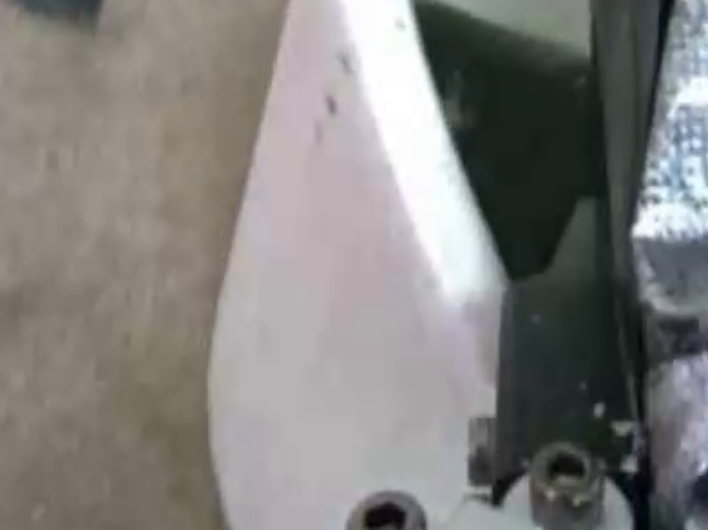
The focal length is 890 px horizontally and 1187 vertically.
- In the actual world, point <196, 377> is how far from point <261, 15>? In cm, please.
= 14.1
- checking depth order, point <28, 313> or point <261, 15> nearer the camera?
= point <28, 313>
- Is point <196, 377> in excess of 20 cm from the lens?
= yep
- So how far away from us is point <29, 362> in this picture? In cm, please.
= 35.6
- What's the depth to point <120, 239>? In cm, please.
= 38.2
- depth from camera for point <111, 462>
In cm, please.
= 35.5
